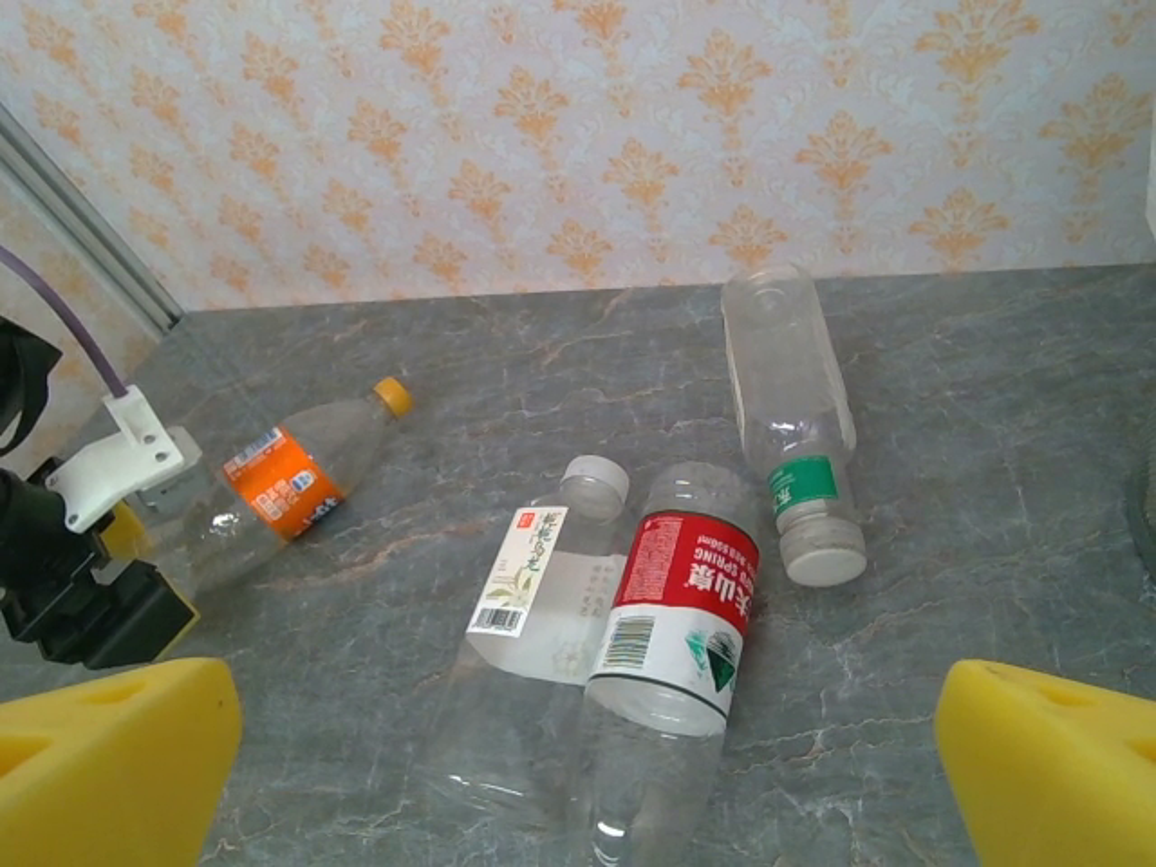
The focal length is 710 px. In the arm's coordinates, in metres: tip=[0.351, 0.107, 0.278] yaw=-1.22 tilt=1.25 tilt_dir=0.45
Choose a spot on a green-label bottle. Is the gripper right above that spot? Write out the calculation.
Green-label bottle: at (795, 434)
Spot straight below the gripper: below the image
Gap right in the image ≈ 0.054 m
Gap up in the image ≈ 0.221 m
Image right, in the arm's axes = (cos(yaw), sin(yaw)) = (cos(-1.22), sin(-1.22)) = (0.344, -0.939)
Image up, in the arm's axes = (-sin(yaw), cos(yaw)) = (0.939, 0.344)
Move = gap right × image right + gap up × image up = 0.054 × (0.344, -0.939) + 0.221 × (0.939, 0.344) = (0.226, 0.025) m
Target = tip + move = (0.351, 0.107) + (0.226, 0.025) = (0.577, 0.132) m
Distance to move = √(0.226² + 0.025²) = 0.227 m
Lined up (within 0.02 m)? 0.227 ≥ 0.02, so no
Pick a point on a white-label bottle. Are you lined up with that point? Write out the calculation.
White-label bottle: at (524, 578)
Spot straight below the gripper: below the image
Gap right in the image ≈ -0.097 m
Gap up in the image ≈ 0.164 m
Image right, in the arm's axes = (cos(yaw), sin(yaw)) = (cos(-1.22), sin(-1.22)) = (0.344, -0.939)
Image up, in the arm's axes = (-sin(yaw), cos(yaw)) = (0.939, 0.344)
Move = gap right × image right + gap up × image up = -0.097 × (0.344, -0.939) + 0.164 × (0.939, 0.344) = (0.121, 0.147) m
Target = tip + move = (0.351, 0.107) + (0.121, 0.147) = (0.472, 0.254) m
Distance to move = √(0.121² + 0.147²) = 0.190 m
Lined up (within 0.02 m)? 0.190 ≥ 0.02, so no
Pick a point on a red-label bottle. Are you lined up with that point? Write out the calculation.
Red-label bottle: at (672, 624)
Spot straight below the gripper: below the image
Gap right in the image ≈ -0.021 m
Gap up in the image ≈ 0.122 m
Image right, in the arm's axes = (cos(yaw), sin(yaw)) = (cos(-1.22), sin(-1.22)) = (0.344, -0.939)
Image up, in the arm's axes = (-sin(yaw), cos(yaw)) = (0.939, 0.344)
Move = gap right × image right + gap up × image up = -0.021 × (0.344, -0.939) + 0.122 × (0.939, 0.344) = (0.107, 0.062) m
Target = tip + move = (0.351, 0.107) + (0.107, 0.062) = (0.458, 0.169) m
Distance to move = √(0.107² + 0.062²) = 0.124 m
Lined up (within 0.02 m)? 0.124 ≥ 0.02, so no
